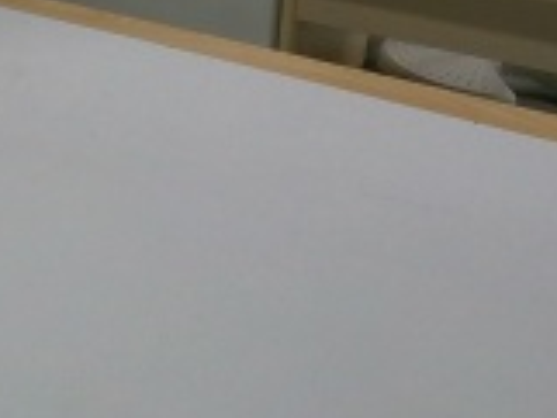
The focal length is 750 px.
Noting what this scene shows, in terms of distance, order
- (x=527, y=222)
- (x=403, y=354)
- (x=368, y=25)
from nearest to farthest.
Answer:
(x=403, y=354) → (x=527, y=222) → (x=368, y=25)

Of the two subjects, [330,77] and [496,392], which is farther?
[330,77]

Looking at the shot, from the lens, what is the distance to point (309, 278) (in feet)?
0.93

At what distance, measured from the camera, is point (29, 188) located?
1.051 feet

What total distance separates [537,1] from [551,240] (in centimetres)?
119.1

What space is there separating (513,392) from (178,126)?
216 mm

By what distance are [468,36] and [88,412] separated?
1390mm

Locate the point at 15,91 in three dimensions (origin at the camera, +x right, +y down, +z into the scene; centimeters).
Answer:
(-14.7, -6.6, 40.7)

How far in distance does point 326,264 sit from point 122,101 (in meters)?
0.17

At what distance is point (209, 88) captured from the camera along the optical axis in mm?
439

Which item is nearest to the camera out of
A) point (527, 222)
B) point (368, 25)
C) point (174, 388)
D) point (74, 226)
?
point (174, 388)

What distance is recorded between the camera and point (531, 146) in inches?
15.88

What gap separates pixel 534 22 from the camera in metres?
1.42

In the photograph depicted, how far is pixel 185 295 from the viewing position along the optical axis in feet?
0.88

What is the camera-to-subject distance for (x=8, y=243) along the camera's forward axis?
0.28m

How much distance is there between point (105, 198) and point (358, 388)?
142 millimetres

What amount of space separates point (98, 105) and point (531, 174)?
22.5cm

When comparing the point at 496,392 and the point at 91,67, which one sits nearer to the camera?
the point at 496,392

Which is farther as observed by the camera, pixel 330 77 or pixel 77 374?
pixel 330 77

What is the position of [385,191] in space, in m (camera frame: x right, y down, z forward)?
(0.048, -0.008, 0.347)

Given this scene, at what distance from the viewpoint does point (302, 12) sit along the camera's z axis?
5.236ft

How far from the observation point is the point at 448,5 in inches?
57.80

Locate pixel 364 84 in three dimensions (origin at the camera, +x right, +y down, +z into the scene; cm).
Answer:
(5.8, -8.6, 51.9)
